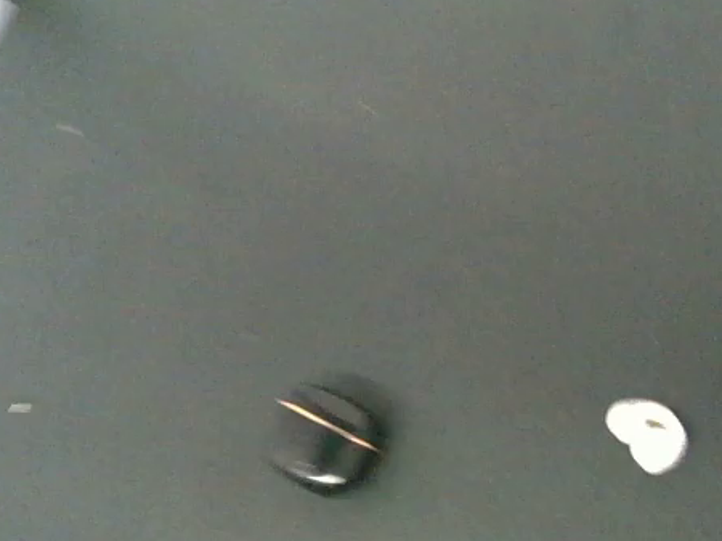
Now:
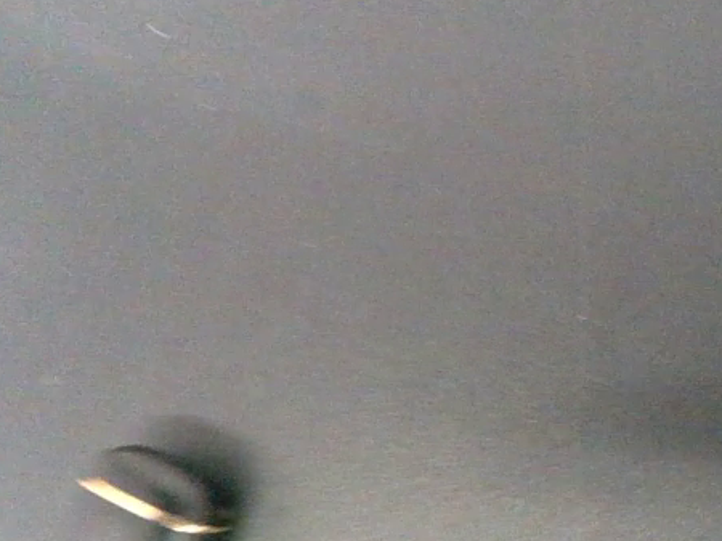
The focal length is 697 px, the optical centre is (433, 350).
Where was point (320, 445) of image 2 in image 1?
[449, 401]
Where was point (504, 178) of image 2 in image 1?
[604, 241]
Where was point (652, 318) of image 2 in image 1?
[693, 341]
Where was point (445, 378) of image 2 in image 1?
[545, 365]
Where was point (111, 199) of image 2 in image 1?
[314, 219]
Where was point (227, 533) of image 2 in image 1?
[378, 456]
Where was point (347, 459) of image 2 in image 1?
[468, 412]
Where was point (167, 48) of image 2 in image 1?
[371, 122]
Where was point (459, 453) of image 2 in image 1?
[549, 415]
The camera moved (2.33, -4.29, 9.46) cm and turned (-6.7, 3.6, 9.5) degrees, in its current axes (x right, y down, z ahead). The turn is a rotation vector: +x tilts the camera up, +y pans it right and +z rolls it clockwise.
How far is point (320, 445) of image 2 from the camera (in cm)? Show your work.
In image 1: (449, 401)
Lens distortion: small
Corrected for the turn = (449, 401) rotated by (6.7, -3.6, -9.5) degrees = (407, 320)
Parallax in y = 320 - 445 = -125 px
Pixels from centre = 320 - 350 = -30 px
Depth = (focal length × move down - pixels from centre × move ahead) / parallax = (697 × (-4.29) - (-30) × 9.46) / (-125) = (-2990.13 - (-283.8)) / (-125) = -2706.33 / (-125) = 21.7 cm
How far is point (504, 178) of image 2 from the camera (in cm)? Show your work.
In image 1: (604, 241)
Lens distortion: small
Corrected for the turn = (604, 241) rotated by (6.7, -3.6, -9.5) degrees = (535, 134)
Parallax in y = 134 - 178 = -44 px
Pixels from centre = 134 - 350 = -216 px
Depth = (focal length × move down - pixels from centre × move ahead) / parallax = (697 × (-4.29) - (-216) × 9.46) / (-44) = (-2990.13 - (-2043.36)) / (-44) = -946.77 / (-44) = 21.5 cm
